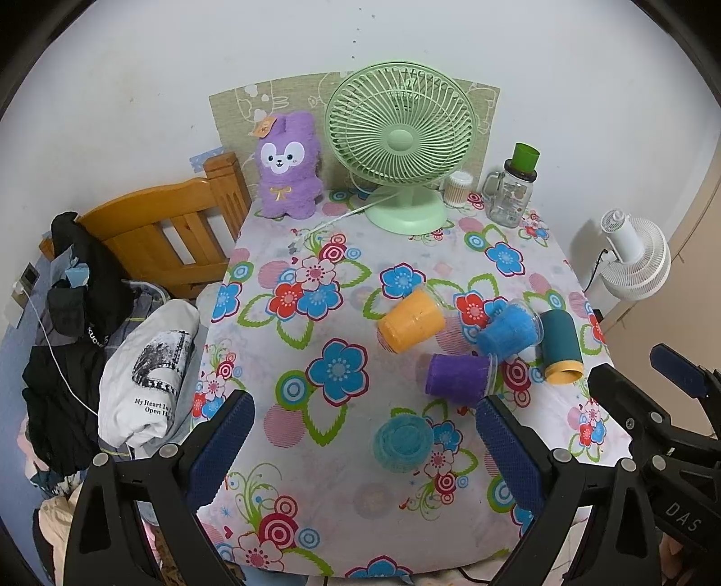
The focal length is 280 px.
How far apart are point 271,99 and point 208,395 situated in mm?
559

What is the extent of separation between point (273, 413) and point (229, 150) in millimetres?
557

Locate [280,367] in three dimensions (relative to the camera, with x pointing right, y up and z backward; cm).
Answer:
(-11.9, -7.6, -38.1)

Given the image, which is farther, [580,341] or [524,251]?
[524,251]

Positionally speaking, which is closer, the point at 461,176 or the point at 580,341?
the point at 580,341

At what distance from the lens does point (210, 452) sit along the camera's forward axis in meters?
0.070

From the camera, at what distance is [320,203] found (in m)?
0.587

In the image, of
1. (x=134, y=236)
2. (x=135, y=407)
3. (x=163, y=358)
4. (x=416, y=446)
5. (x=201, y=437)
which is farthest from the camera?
(x=134, y=236)

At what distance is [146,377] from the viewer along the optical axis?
0.433 meters

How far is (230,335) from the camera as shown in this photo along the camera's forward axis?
409mm

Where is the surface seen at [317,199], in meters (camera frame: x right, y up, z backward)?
(-0.106, 0.266, -0.596)

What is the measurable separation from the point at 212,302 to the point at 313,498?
55.9 cm

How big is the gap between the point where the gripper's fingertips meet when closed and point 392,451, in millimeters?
157

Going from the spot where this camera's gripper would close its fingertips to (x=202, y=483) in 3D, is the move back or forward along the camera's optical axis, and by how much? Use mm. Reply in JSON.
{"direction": "back", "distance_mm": 69}

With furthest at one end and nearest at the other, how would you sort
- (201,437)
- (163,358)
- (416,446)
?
(163,358) > (416,446) > (201,437)

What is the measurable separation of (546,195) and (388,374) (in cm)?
69.1

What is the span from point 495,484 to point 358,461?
0.605 ft

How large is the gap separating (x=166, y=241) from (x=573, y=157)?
3.935ft

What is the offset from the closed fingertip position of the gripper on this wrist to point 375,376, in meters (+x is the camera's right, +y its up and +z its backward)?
(0.016, -0.050, -0.242)

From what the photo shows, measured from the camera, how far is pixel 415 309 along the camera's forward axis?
35.4cm

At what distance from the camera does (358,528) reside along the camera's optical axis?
0.262m

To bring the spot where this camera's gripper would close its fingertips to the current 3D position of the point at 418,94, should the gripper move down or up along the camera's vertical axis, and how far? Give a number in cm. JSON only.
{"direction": "up", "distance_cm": 30.9}

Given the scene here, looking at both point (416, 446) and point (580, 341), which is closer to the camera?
point (416, 446)

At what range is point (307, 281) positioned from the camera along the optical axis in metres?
0.465

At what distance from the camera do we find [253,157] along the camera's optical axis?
1.712 feet

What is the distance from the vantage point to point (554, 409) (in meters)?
0.328

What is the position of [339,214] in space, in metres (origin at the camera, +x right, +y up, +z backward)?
(-0.052, 0.214, -0.564)
